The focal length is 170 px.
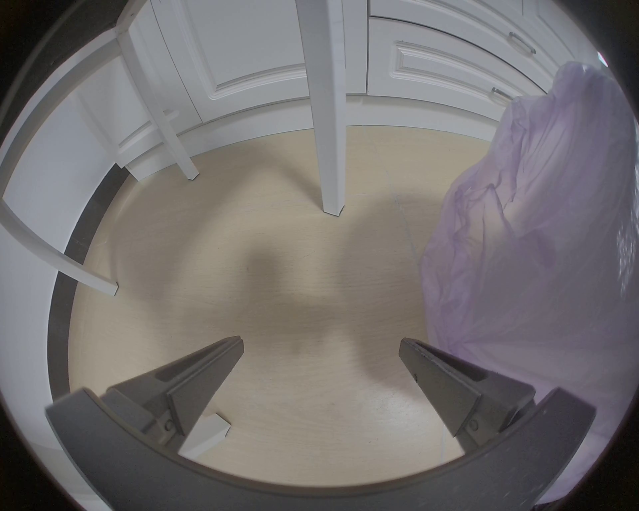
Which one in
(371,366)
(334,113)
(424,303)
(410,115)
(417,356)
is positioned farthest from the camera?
(410,115)

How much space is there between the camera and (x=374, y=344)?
17.2cm

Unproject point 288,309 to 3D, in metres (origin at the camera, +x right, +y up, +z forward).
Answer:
(-0.037, -0.064, 0.198)

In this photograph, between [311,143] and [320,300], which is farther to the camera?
[311,143]

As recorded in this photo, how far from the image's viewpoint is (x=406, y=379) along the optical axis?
0.151 m

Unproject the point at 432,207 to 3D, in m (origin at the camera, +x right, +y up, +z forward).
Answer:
(0.184, 0.079, 0.245)

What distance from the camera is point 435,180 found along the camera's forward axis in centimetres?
27.2

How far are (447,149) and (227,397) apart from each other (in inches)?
24.61

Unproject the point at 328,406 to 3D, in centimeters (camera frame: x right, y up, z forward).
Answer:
(1.0, -16.1, 14.7)

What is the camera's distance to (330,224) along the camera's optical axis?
0.245 meters

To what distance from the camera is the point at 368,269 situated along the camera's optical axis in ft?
0.691

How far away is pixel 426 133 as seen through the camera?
350mm

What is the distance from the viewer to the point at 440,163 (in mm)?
294

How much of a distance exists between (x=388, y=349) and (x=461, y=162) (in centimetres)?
42.3

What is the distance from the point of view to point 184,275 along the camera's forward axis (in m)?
0.231

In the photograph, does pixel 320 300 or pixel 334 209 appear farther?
pixel 334 209

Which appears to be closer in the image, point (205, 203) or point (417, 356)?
point (417, 356)

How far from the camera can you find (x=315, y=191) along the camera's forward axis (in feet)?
0.909

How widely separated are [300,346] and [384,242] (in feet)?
0.554

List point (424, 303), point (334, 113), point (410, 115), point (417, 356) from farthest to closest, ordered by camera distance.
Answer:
point (410, 115), point (424, 303), point (334, 113), point (417, 356)

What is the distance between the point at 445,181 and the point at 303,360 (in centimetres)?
37.9

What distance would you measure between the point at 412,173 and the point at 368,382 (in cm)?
33.9

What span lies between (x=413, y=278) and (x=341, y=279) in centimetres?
9.1
